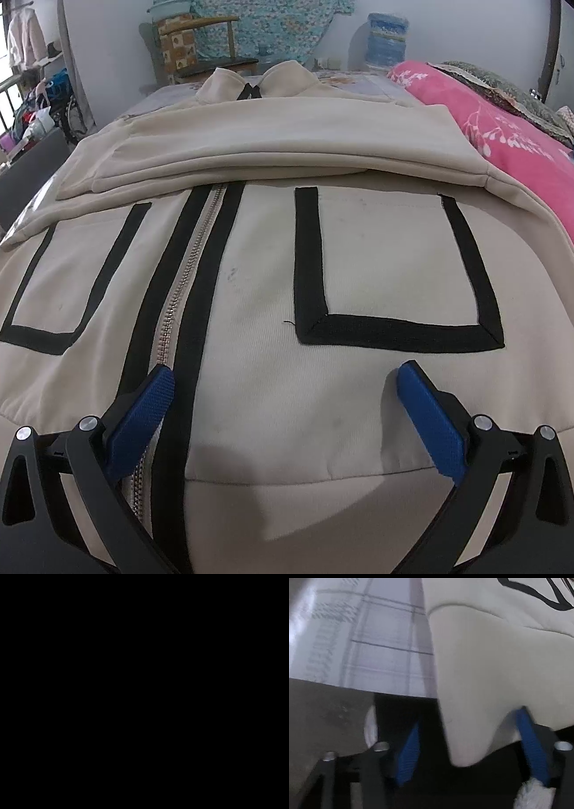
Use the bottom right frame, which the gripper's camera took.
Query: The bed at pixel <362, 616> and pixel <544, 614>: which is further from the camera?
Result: pixel <544, 614>
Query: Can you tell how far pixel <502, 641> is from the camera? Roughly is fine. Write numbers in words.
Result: twelve centimetres
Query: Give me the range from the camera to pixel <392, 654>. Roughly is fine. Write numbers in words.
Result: ten centimetres
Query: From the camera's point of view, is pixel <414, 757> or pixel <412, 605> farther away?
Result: pixel <412, 605>
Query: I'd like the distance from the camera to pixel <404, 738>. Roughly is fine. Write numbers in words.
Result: nine centimetres
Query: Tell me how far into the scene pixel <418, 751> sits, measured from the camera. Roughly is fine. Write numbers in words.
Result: ten centimetres
